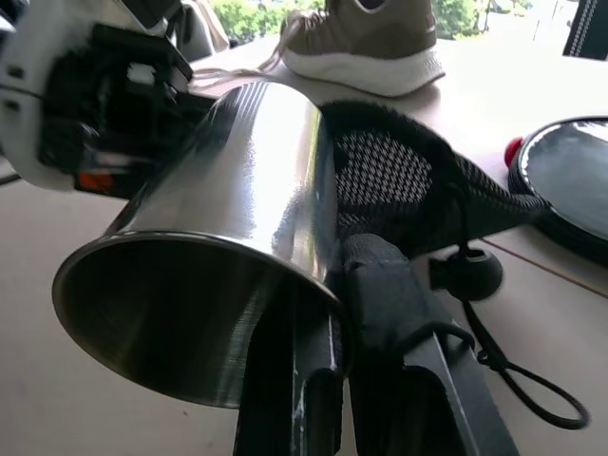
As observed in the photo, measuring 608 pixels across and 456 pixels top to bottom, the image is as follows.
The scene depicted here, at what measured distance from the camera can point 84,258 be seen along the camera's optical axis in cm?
6.8

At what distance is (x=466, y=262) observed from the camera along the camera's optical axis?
0.170m

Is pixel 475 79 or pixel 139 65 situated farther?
pixel 475 79

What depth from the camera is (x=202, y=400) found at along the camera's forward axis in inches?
3.80

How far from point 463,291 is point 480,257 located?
0.017 metres

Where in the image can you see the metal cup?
(229,229)

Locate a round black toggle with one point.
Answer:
(468, 274)

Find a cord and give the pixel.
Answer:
[513,374]

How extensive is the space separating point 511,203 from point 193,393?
0.164 m

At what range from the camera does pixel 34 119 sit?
0.127 meters

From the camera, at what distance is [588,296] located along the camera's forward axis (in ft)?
0.637

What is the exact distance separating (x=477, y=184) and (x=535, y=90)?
32.5 cm

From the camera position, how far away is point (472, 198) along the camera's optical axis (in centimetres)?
17.1

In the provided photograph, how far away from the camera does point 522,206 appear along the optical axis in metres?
0.186

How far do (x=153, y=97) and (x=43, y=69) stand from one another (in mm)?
34

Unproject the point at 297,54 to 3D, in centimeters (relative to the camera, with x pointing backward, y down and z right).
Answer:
(-46.5, -21.3, -0.1)

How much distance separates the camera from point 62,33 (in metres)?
0.124

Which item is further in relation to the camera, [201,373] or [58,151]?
[58,151]

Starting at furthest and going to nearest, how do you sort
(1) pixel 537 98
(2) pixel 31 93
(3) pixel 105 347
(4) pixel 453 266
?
(1) pixel 537 98 > (4) pixel 453 266 > (2) pixel 31 93 > (3) pixel 105 347

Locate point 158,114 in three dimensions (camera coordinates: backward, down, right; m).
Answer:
(-0.140, -0.042, -0.052)
